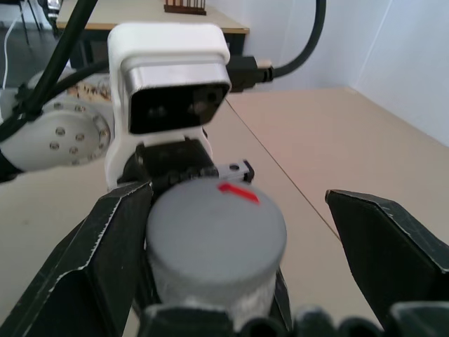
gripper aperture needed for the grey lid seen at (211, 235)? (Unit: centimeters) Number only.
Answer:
4.4
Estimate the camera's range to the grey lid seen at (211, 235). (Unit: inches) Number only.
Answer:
3.3
